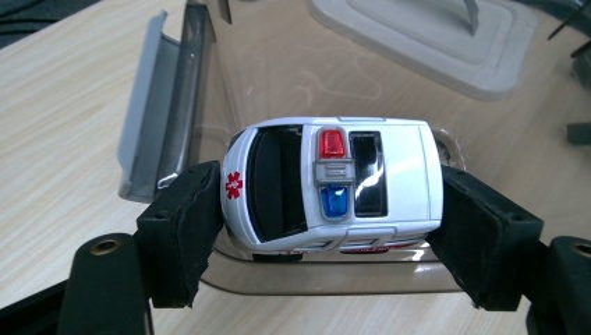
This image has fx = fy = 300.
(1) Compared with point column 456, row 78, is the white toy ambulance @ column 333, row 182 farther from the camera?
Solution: no
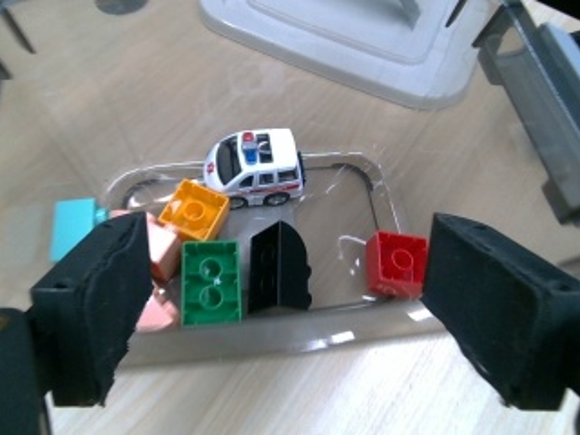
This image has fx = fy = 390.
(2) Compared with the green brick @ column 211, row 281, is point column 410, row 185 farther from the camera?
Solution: yes
